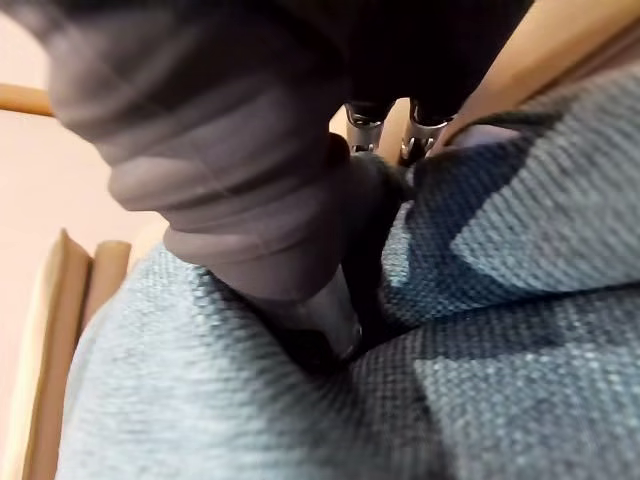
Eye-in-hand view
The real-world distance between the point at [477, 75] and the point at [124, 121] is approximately 8.5 cm.
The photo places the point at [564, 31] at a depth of 12.2 cm.
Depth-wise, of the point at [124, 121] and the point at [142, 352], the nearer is the point at [124, 121].
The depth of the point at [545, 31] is 12.7 cm.
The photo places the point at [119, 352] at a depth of 7.5 cm.
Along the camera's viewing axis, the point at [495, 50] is 7.3 cm out.
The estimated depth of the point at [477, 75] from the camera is 8.1 cm.
